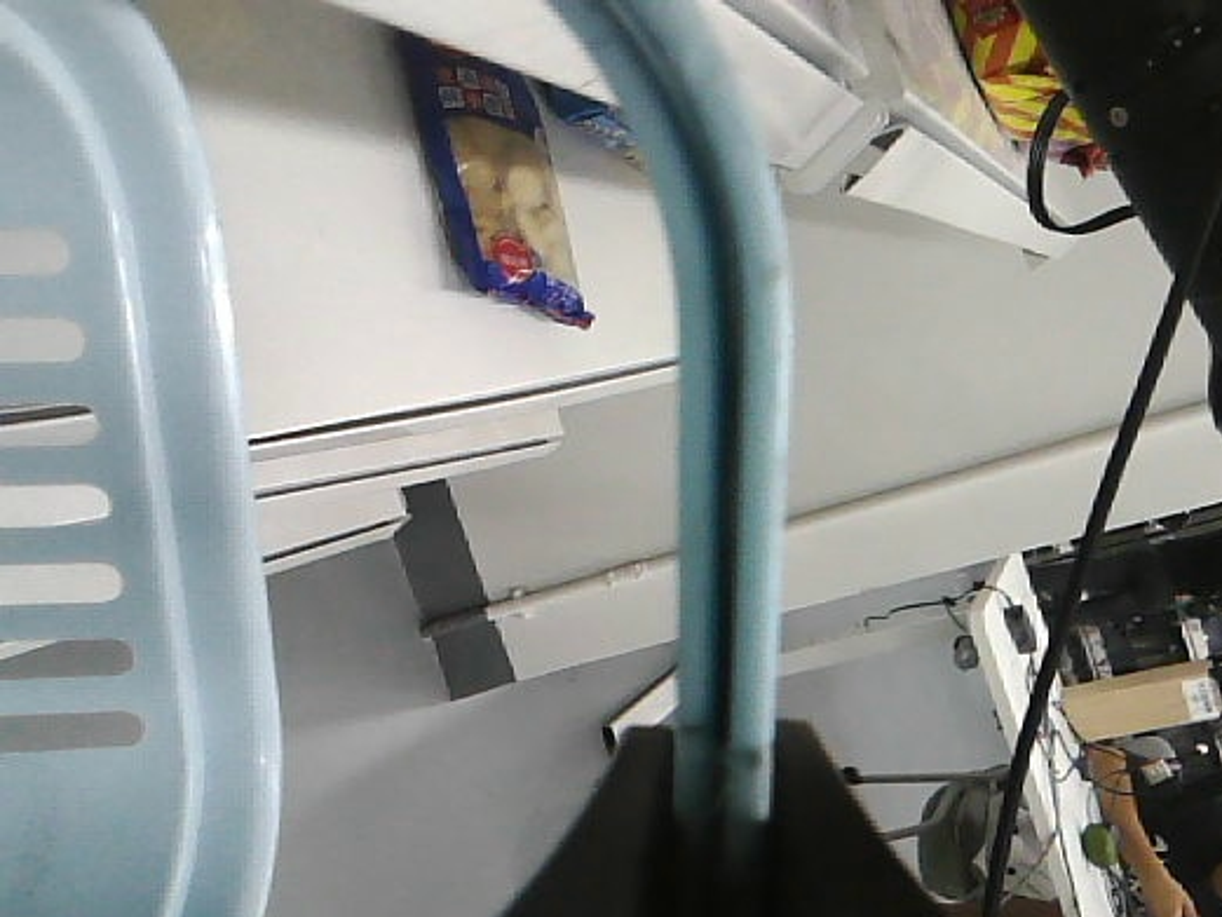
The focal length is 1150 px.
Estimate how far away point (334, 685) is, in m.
1.44
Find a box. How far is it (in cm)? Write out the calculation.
Location: (1122, 704)
Edges: (1137, 674), (1149, 731)
Size in pixels = √((1149 − 1137)² + (731 − 674)²) = 58 px
True size ≈ 10.0 cm
Distance from the camera = focal length × true size ÷ size in pixels = 1150 × 10.0 ÷ 58 = 198.3 cm
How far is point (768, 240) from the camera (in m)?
0.09
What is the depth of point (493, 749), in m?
1.69
